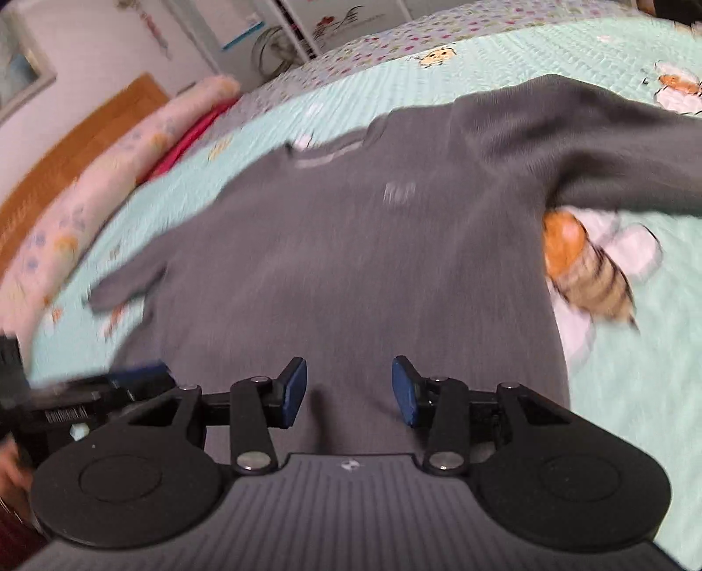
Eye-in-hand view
The spot at x=367, y=314 sits 18cm from the camera.
Along the optical axis, the spot at x=607, y=374 is offset behind the spot at x=462, y=405 by 3cm.
The spot at x=435, y=341 is at a depth of 15cm.
Between the spot at x=123, y=165 and the spot at x=148, y=236, the one that comes first in depth is the spot at x=148, y=236.
The spot at x=355, y=113 is at a depth of 44cm.
Between the spot at x=462, y=405 and the spot at x=123, y=165, the distance is 129cm.
